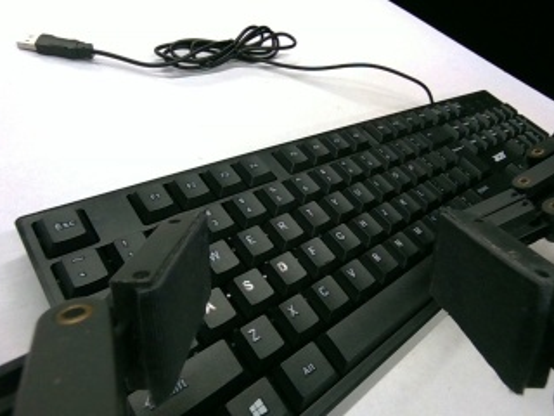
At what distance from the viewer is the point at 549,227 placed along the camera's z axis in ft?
0.530

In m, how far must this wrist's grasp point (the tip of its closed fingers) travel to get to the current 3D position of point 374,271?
0.081

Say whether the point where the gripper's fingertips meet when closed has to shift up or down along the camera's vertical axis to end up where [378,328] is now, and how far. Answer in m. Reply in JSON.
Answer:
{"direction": "down", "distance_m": 0.044}

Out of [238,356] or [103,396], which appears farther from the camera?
[238,356]

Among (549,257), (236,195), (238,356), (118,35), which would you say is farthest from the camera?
(118,35)

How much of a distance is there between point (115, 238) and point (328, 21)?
1.361ft

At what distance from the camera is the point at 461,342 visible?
0.616 ft

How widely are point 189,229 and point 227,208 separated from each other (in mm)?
94

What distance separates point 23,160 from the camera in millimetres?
197

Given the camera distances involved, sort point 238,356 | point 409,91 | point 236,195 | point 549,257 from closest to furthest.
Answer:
point 238,356 < point 236,195 < point 549,257 < point 409,91

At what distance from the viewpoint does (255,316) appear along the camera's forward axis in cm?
15.2

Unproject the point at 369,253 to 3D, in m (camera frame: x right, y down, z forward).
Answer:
(0.046, 0.023, 0.186)

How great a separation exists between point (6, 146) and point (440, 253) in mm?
217

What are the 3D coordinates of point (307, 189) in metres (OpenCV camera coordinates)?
(0.017, -0.010, 0.204)

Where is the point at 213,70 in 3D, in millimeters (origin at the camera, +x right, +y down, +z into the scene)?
(-52, -113, 312)

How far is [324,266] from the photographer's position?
17.4cm

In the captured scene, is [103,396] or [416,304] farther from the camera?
[416,304]

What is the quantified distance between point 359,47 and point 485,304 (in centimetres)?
41.3

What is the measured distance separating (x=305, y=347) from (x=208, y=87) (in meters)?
0.216

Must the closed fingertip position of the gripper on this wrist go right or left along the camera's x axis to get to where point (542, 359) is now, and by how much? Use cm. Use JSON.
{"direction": "right", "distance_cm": 3.6}

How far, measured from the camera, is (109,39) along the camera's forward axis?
304 millimetres

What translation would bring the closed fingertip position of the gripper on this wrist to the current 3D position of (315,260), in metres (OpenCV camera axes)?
(0.004, 0.017, 0.061)

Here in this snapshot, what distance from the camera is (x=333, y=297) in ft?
0.537

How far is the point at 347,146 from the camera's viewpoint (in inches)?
9.51

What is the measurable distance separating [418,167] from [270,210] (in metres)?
0.118

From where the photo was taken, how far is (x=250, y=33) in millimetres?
330

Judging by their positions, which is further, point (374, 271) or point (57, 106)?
point (57, 106)
